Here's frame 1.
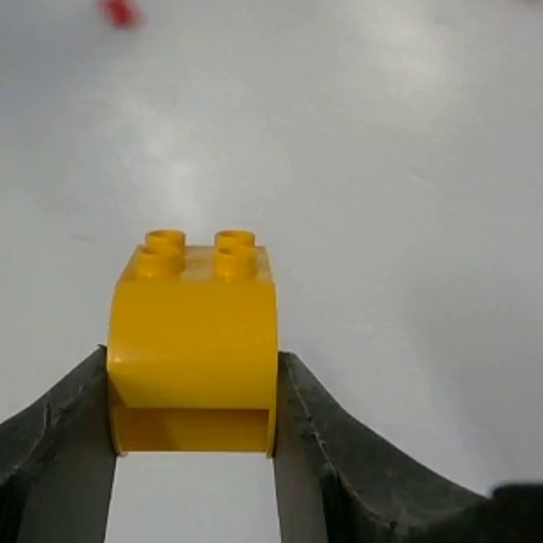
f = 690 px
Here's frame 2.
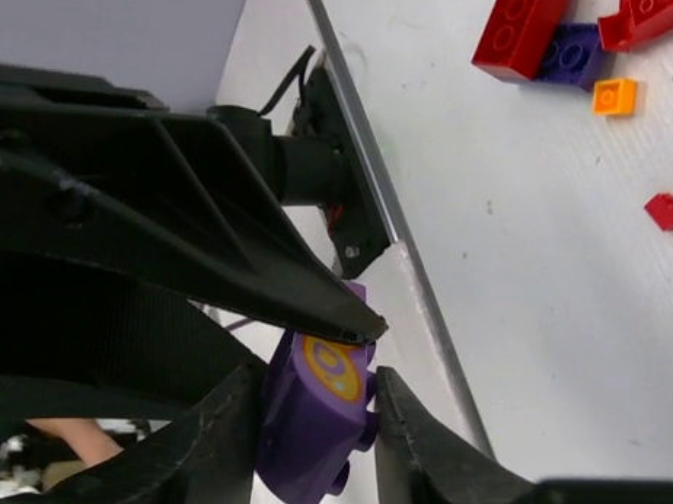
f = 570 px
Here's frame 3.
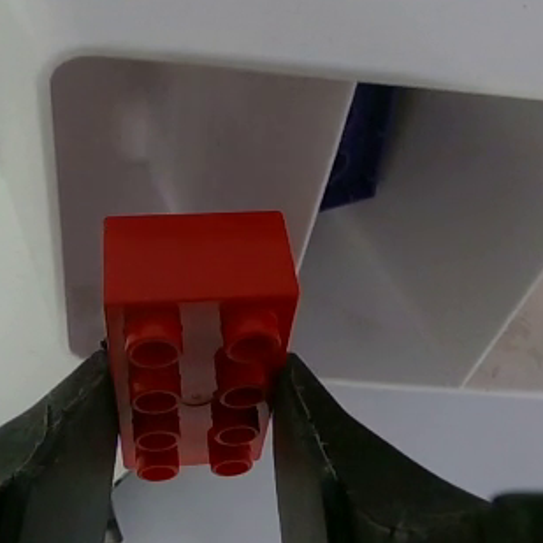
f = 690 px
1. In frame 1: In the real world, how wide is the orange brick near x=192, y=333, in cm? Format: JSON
{"value_cm": 3.2}
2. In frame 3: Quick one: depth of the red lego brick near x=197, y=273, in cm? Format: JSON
{"value_cm": 11.5}
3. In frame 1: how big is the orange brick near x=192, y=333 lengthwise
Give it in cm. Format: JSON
{"value_cm": 4.5}
